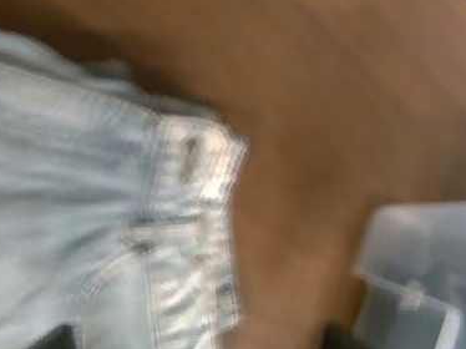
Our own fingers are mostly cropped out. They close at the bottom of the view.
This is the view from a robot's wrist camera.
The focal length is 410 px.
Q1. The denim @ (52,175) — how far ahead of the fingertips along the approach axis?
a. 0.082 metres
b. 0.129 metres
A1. b

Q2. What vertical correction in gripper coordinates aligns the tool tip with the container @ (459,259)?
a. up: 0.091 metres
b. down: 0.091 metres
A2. b

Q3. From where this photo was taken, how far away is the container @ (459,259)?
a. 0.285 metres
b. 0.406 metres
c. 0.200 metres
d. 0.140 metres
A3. a

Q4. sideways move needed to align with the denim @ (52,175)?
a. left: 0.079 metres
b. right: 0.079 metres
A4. a

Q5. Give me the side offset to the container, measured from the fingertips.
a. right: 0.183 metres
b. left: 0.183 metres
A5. a

